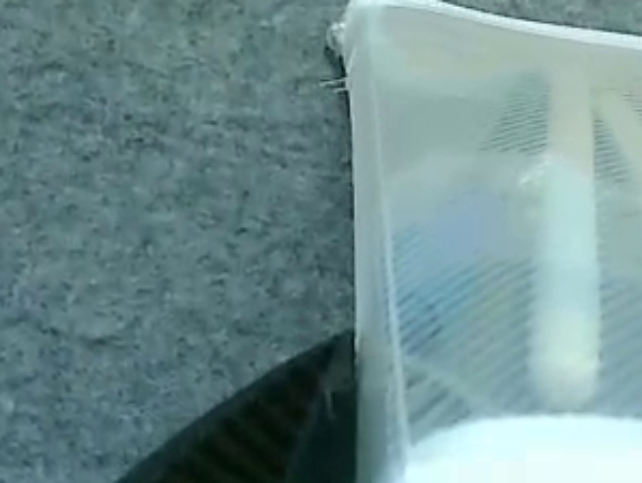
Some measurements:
distance from camera to the surface at <97, 417>? Answer in a sentence.
I'd estimate 28.0 cm.
Depth estimate for the surface at <179, 9>, please. Tell me briefly.
Approximately 27.5 cm.
What distance separates the surface at <215, 344> from the camera? Answer in a sentence.
It's about 27.8 cm away.
